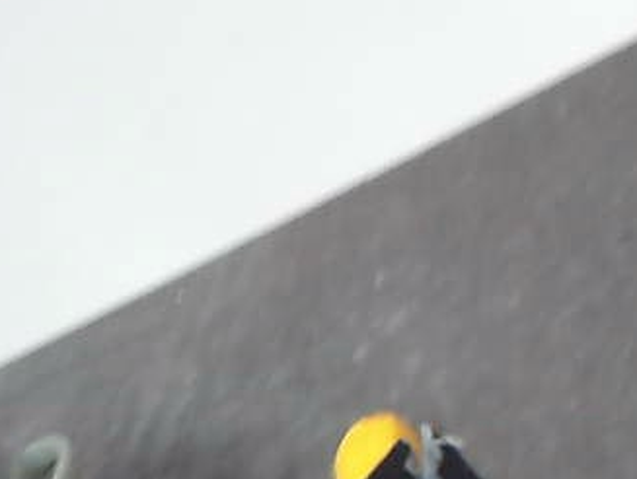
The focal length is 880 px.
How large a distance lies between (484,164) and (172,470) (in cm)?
33.1

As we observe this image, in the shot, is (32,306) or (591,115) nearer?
(591,115)

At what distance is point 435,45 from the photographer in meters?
0.727

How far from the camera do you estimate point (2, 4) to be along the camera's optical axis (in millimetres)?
733

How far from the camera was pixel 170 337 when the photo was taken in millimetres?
760

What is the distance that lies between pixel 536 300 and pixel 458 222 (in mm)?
144

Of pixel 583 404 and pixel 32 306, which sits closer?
pixel 583 404

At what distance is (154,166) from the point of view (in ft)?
2.618

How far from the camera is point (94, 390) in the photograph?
0.758 m

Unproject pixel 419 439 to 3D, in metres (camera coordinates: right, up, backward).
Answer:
(0.053, -0.105, -0.453)

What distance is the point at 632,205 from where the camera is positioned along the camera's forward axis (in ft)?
1.753

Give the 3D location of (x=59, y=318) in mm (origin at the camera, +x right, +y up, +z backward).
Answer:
(-246, -77, -882)

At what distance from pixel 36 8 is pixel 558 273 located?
46.4 centimetres

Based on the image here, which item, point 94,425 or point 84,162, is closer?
point 94,425

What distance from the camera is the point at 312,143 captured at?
2.554ft

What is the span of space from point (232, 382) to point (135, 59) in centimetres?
28.5

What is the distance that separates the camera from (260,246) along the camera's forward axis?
2.678ft
